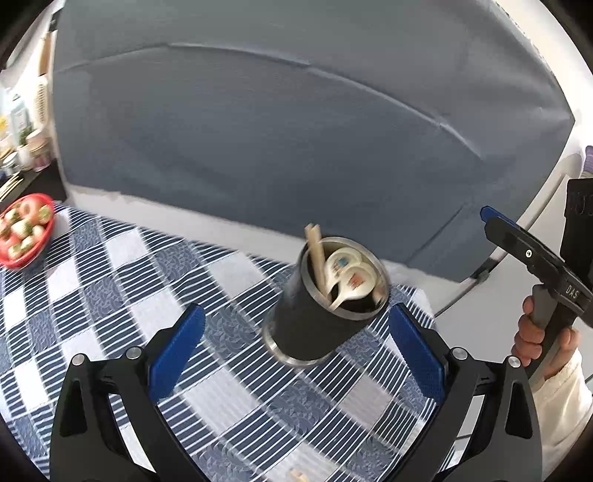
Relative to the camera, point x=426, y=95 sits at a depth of 24.1 cm.
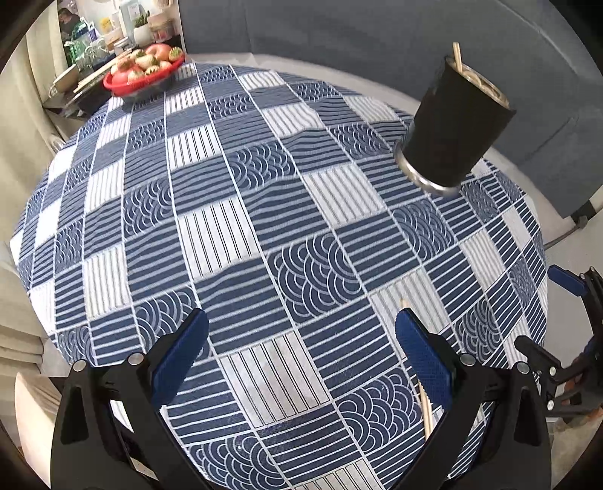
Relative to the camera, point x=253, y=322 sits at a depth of 18.8 cm.
